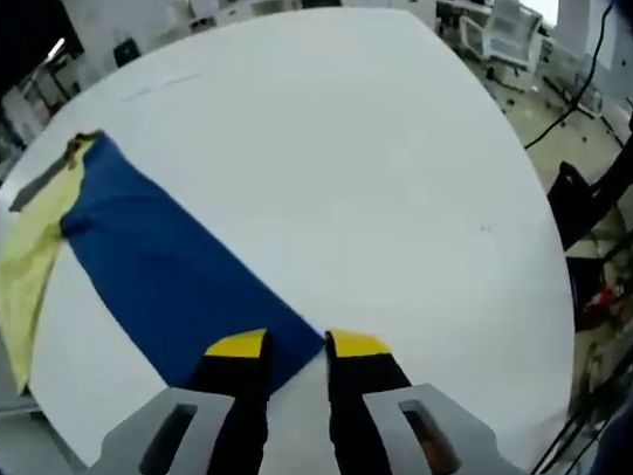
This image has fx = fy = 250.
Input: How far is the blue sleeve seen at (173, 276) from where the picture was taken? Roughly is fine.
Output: Approx. 6 in.
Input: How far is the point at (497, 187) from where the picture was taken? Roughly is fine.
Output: Approx. 6 in.
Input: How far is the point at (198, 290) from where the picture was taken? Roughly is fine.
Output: Approx. 6 in.
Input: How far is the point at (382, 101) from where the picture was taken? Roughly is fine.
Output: Approx. 9 in.
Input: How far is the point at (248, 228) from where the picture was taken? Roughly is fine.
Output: Approx. 6 in.
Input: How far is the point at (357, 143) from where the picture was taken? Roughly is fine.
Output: Approx. 8 in.
